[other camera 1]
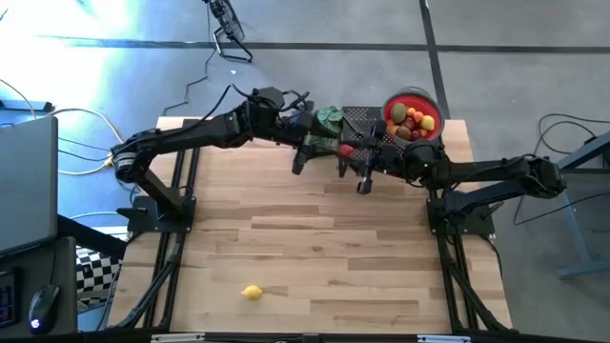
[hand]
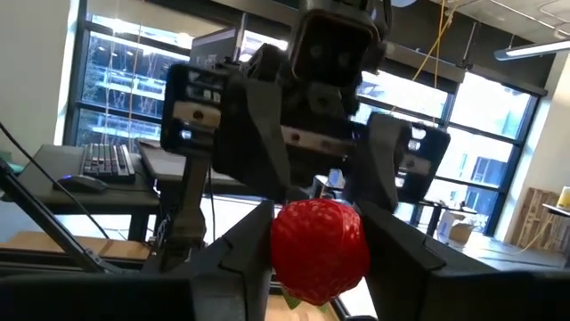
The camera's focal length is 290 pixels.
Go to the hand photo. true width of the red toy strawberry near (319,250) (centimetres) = 3
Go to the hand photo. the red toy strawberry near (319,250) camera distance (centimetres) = 8
